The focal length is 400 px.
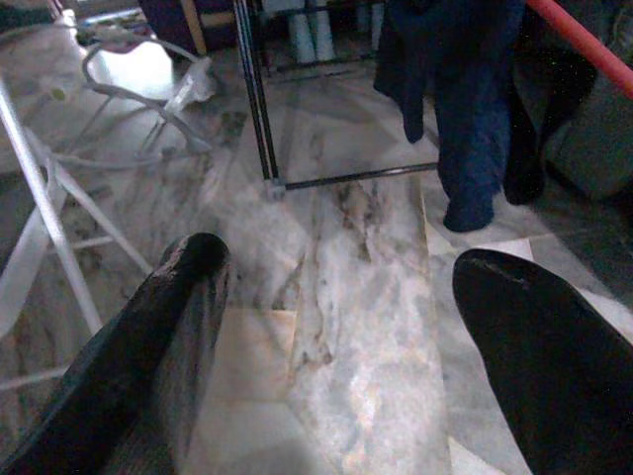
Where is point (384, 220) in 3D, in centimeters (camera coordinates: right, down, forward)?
(16.4, -4.0, 104.5)

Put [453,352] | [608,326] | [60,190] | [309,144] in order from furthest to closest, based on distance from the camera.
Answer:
[309,144]
[453,352]
[60,190]
[608,326]

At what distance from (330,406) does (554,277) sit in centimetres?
74.3

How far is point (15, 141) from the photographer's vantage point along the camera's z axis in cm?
55.6

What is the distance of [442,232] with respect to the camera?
1.004 metres

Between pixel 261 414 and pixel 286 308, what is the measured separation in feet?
0.745

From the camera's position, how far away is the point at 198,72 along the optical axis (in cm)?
128.8

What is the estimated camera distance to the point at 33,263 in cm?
54.9

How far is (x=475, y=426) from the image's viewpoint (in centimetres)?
70.6

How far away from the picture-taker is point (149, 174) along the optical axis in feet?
4.118

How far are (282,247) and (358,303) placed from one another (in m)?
0.247

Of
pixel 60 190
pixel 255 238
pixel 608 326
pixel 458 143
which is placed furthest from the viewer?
pixel 255 238

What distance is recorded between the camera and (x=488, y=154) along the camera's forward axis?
478 mm

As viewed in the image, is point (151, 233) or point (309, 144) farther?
point (309, 144)

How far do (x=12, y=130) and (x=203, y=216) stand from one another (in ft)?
1.891

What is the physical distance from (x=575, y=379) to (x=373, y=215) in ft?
3.295

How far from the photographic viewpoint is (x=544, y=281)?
7.5 centimetres

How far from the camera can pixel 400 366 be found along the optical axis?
0.787m

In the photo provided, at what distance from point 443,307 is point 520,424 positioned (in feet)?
2.713

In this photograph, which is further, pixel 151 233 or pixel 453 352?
pixel 151 233

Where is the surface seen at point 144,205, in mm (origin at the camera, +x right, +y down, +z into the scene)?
(-508, -88, 1160)

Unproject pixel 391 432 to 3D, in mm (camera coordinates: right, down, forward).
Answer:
(124, 349, 710)
